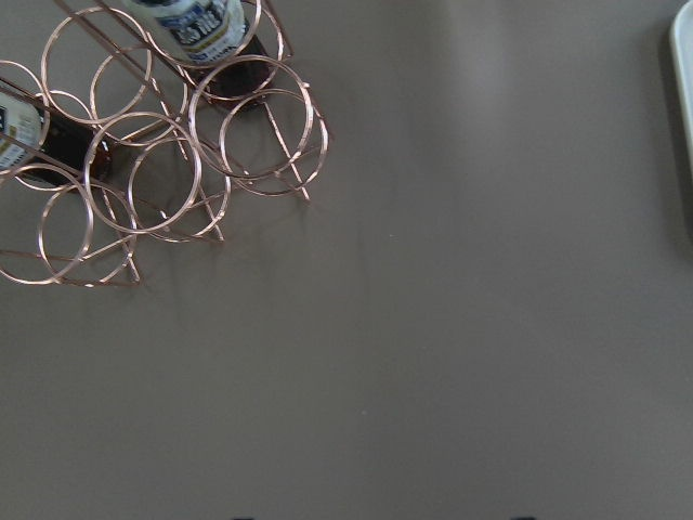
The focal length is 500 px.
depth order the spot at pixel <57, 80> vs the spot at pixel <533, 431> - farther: the spot at pixel <57, 80>
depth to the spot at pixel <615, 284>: 42.5 cm
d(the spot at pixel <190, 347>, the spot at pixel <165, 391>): 4.5 cm
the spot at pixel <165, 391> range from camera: 45.1 cm
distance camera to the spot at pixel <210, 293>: 45.6 cm
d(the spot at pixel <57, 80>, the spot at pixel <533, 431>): 54.4 cm
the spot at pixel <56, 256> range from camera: 47.3 cm
